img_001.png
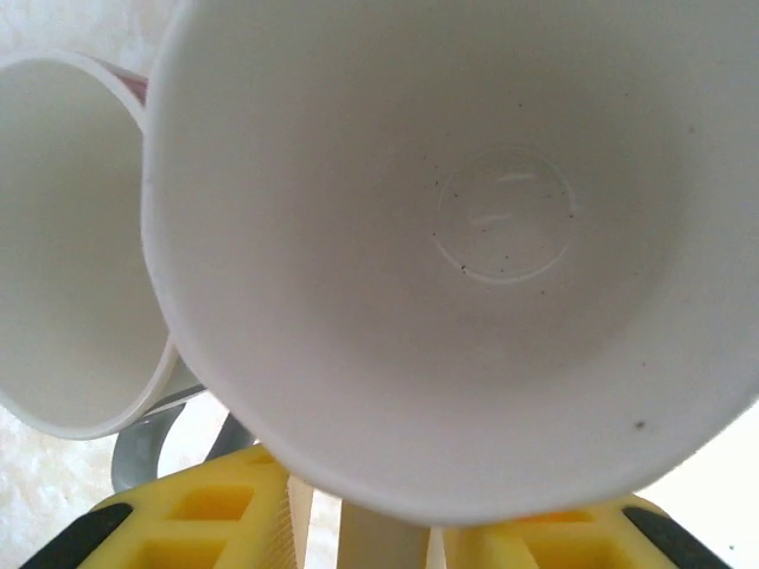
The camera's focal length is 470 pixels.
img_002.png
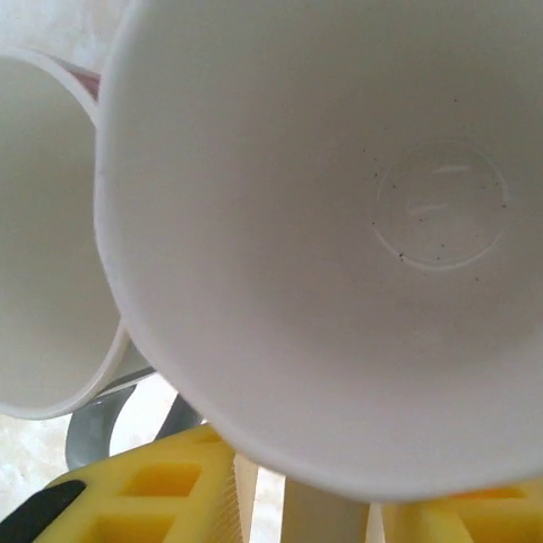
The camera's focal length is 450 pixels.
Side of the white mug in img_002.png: left.
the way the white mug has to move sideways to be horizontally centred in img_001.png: right.
